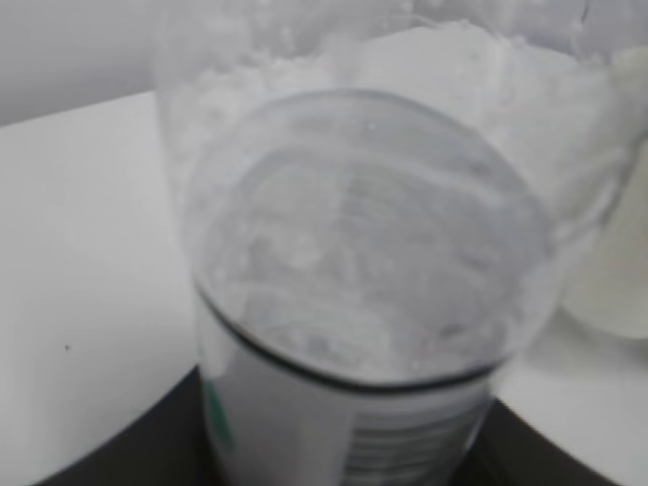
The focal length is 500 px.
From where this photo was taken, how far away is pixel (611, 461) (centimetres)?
about 21.3 centimetres

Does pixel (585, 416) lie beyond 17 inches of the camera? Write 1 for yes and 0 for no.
0

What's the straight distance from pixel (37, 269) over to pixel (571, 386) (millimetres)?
about 262 millimetres

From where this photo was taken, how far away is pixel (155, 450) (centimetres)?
about 7.2 centimetres

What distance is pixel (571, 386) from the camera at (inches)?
about 9.6 inches

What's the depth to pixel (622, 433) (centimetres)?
about 22.6 centimetres

